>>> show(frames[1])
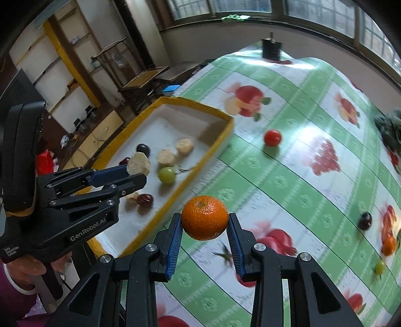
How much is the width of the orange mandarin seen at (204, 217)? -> Around 1.4 inches across.
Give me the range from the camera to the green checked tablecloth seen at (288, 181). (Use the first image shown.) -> Maybe 8.1 inches.
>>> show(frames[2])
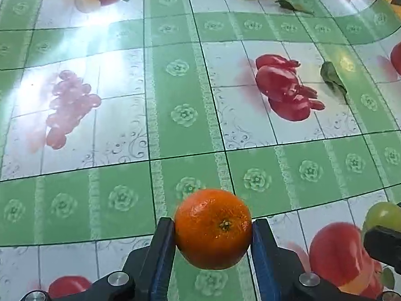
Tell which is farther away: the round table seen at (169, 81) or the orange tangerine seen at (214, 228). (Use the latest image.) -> The round table, I'd say.
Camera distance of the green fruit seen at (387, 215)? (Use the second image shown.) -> I'd say 4.9 inches.
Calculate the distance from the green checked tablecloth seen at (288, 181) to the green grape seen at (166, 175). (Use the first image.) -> It comes to 7.3 inches.
